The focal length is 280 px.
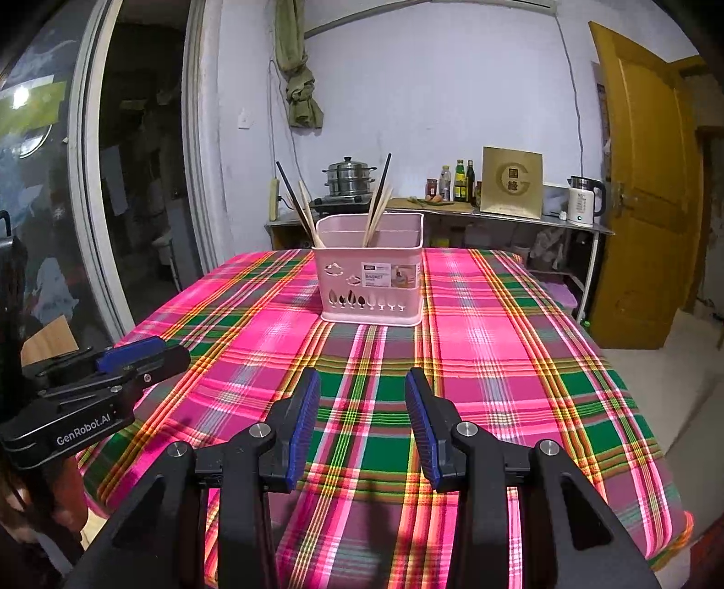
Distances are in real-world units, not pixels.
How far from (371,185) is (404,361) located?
1.485m

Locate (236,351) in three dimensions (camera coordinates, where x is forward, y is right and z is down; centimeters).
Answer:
(34.5, -16.7, 7.4)

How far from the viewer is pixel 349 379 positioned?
0.291 metres

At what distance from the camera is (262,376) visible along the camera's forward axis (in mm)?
301

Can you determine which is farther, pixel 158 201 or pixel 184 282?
pixel 158 201

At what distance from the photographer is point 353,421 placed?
237 mm

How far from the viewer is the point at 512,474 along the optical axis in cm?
5.9

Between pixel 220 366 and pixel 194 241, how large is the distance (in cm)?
169.5

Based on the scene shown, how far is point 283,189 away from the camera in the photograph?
154.8 centimetres

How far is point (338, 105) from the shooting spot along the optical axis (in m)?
1.536

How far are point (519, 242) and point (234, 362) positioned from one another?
1648mm

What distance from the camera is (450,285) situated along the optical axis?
0.501 metres

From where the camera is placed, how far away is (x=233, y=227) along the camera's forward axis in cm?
126.1

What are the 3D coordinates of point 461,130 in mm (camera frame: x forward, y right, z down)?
(1399, 587, -975)

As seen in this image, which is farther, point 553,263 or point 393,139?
point 393,139

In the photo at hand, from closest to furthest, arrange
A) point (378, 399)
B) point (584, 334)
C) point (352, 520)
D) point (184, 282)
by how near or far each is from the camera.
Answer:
point (352, 520), point (378, 399), point (584, 334), point (184, 282)

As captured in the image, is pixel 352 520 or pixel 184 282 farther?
pixel 184 282

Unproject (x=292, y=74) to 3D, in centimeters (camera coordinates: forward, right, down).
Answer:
(138.0, -44.6, -144.1)

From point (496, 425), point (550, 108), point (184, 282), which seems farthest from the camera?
point (184, 282)

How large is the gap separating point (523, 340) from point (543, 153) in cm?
158.4

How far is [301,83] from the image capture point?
137.9cm

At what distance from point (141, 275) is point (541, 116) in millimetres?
3773

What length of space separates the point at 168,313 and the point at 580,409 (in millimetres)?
663
